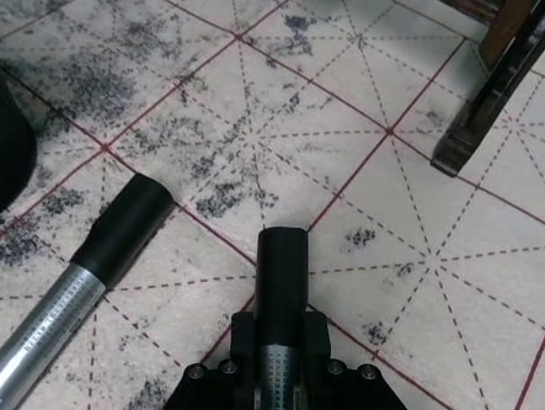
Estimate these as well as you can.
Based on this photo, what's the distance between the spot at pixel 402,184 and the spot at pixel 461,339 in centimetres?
My estimate is 7.3 cm.
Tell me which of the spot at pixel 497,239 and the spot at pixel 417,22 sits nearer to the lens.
The spot at pixel 497,239 is closer.
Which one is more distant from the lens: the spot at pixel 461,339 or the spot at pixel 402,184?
The spot at pixel 402,184, by depth.
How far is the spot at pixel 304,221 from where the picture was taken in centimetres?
Estimated at 21.5 cm.
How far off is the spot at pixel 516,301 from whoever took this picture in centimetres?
Close to 20.4 cm.
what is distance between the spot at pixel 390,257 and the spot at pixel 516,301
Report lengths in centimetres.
Somewhere around 5.3 cm.
